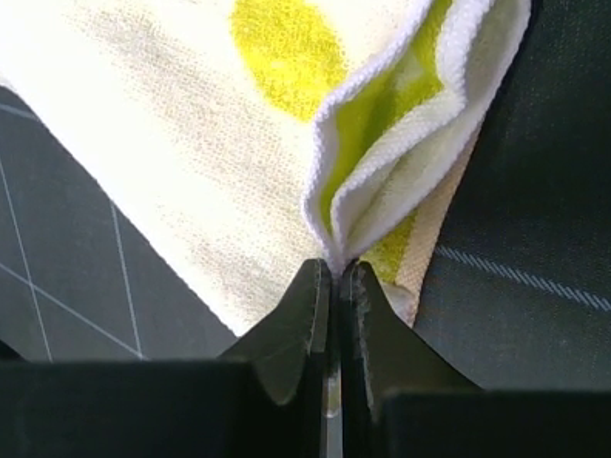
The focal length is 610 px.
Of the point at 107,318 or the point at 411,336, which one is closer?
the point at 411,336

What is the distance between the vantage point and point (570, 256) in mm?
132

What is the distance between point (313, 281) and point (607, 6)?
0.078 metres

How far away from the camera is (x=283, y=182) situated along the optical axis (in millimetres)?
161

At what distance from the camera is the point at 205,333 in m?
0.250

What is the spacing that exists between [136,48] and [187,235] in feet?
0.187

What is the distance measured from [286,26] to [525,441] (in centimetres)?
12.8

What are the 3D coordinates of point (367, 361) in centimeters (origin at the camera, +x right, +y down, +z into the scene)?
(0.9, 1.9, 8.6)

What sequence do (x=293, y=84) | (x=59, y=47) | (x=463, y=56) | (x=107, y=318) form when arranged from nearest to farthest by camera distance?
(x=463, y=56)
(x=293, y=84)
(x=59, y=47)
(x=107, y=318)

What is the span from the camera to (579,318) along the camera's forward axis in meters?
0.136

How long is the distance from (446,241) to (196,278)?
0.078 metres

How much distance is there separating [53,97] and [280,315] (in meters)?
0.144

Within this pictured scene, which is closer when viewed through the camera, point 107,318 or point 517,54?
point 517,54

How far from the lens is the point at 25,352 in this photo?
1.350 ft

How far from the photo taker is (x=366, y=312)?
107mm

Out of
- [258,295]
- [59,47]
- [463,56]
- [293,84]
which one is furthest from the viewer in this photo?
[59,47]

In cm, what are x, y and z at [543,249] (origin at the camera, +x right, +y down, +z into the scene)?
(5.5, 0.5, 13.5)

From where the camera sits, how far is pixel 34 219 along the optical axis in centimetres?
32.4

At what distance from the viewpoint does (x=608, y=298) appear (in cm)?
12.9

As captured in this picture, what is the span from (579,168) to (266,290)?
3.51 inches

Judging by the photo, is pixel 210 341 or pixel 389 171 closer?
pixel 389 171

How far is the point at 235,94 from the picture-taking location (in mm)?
163

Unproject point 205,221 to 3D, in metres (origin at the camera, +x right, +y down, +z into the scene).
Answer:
(-0.029, -0.002, 0.181)
